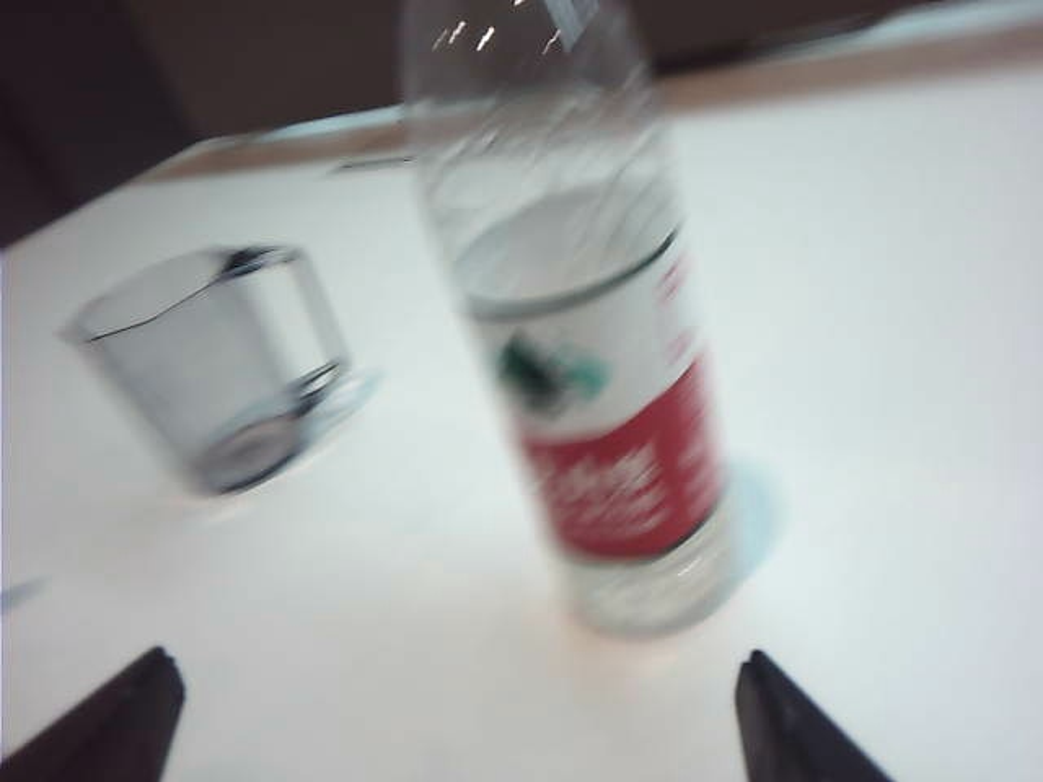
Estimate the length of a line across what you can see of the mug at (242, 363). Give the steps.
Real size ≈ 12.0 cm
Endpoints: (159, 264), (310, 444)
Size in pixels = √((310 - 159)² + (444 - 264)²) = 235 px
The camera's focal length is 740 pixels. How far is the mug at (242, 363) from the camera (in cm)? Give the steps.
Depth = focal length × real size / size in pixels = 740 × 12.0 / 235 = 37.8 cm
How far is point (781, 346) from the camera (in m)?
0.341
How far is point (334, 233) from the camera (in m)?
0.661
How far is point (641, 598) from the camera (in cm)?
23.3
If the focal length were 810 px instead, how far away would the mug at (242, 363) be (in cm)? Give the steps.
Depth = focal length × real size / size in pixels = 810 × 12.0 / 235 = 41.4 cm
